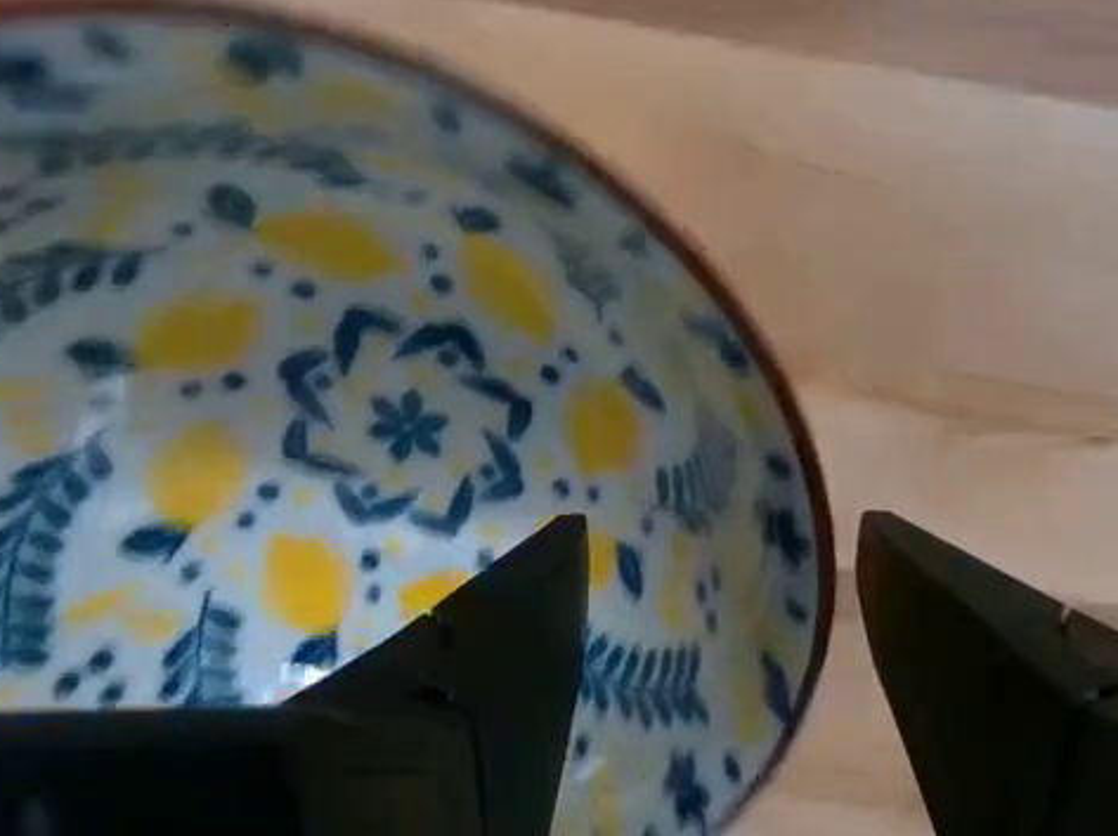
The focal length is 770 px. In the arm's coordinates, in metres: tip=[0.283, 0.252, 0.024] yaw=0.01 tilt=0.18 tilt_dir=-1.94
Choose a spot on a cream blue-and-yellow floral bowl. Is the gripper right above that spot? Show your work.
Cream blue-and-yellow floral bowl: pixel (310, 336)
Going straight down, the gripper lands at: (735, 432)
Error right in the image ≈ -0.073 m
Error up in the image ≈ 0.017 m
Image right, in the arm's axes = (cos(yaw), sin(yaw)) = (cos(0.01), sin(0.01)) = (1.000, 0.010)
Image up, in the arm's axes = (-sin(yaw), cos(yaw)) = (-0.010, 1.000)
Move = error right * image right + error up * image up = -0.073 * (1.000, 0.010) + 0.017 * (-0.010, 1.000) = (-0.073, 0.016) m
Target = tip + move = (0.283, 0.252) + (-0.073, 0.016) = (0.210, 0.268) m
Distance to move = sqrt((-0.073)^2 + 0.016^2) = 0.075 m
Lined up (within 0.02 m)? 0.075 >= 0.02, so no
